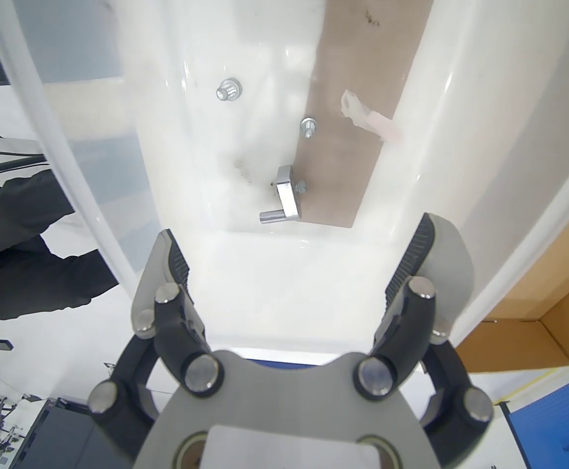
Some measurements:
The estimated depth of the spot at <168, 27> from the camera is one hundred twenty-one millimetres.
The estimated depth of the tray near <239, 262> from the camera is two hundred fifty-five millimetres.
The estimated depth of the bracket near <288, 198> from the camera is one hundred sixty-nine millimetres.
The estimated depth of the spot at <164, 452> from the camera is fifty millimetres.
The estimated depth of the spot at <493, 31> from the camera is one hundred seventeen millimetres.
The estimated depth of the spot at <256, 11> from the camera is one hundred seventeen millimetres.
